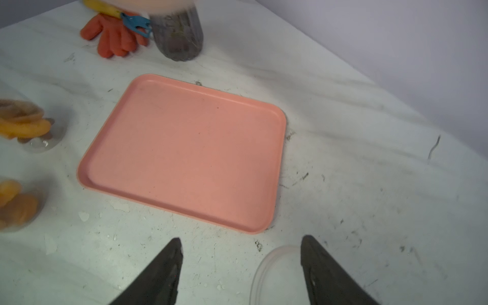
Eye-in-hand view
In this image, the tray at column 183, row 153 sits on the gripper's left.
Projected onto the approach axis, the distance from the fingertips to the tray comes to 19.7cm.
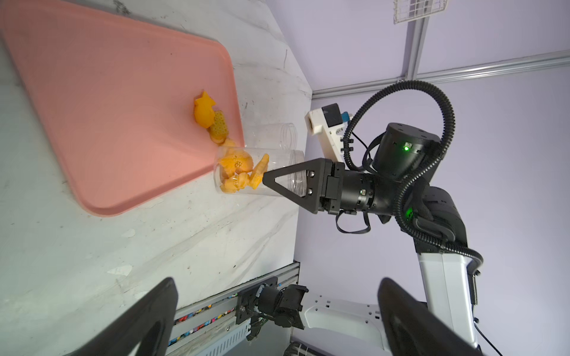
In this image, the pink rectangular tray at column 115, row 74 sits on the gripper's left.
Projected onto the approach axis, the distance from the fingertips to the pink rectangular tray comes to 21.7cm.
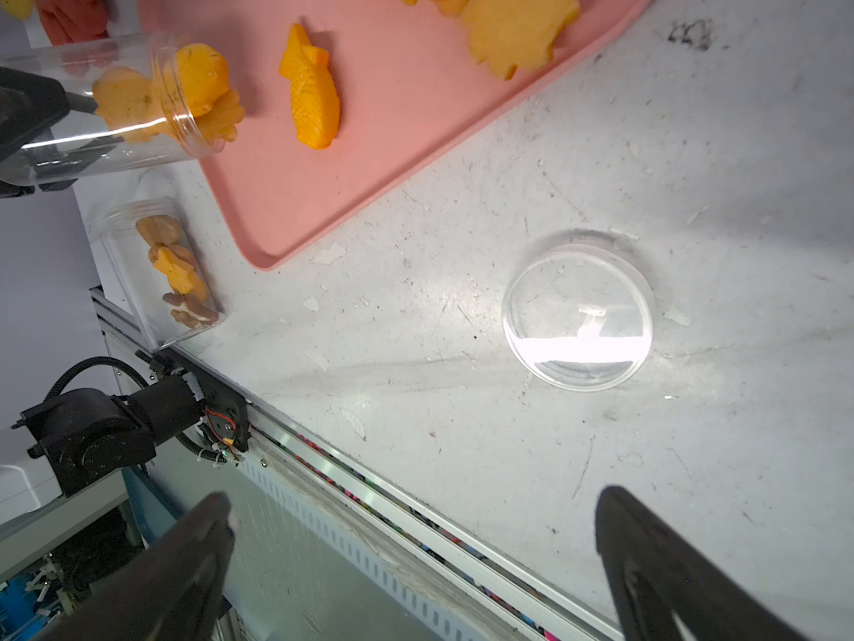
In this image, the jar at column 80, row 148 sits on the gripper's left.
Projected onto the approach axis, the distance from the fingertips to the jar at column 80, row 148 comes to 16.1cm.
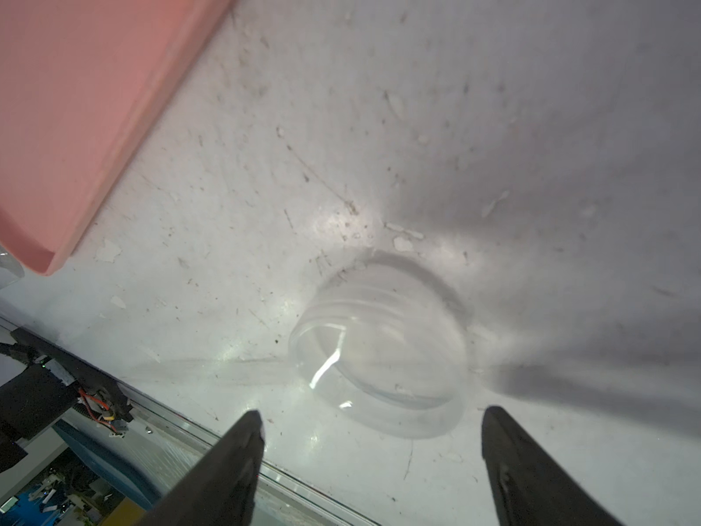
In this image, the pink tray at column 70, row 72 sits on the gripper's left.
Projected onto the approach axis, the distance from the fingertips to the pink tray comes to 5.8cm.
